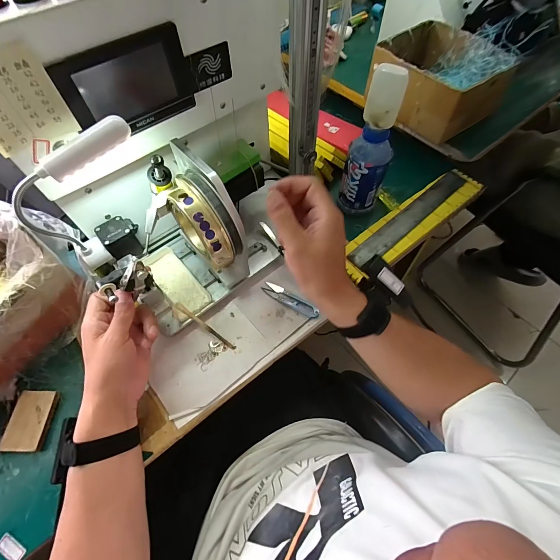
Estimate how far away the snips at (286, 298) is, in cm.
48.6
